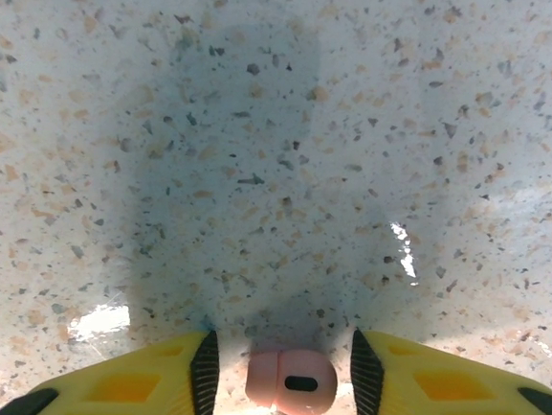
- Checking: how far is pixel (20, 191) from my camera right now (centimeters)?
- Pixel (20, 191) sits about 7.8 cm away.
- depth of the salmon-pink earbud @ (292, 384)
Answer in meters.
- Estimated at 0.083 m.
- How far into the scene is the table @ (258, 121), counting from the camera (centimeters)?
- 7.7 cm or so.
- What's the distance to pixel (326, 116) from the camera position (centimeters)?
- Roughly 7.8 cm from the viewpoint.
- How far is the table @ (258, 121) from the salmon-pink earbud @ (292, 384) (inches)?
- roughly 2.3 in
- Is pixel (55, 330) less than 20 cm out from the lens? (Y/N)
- Y.
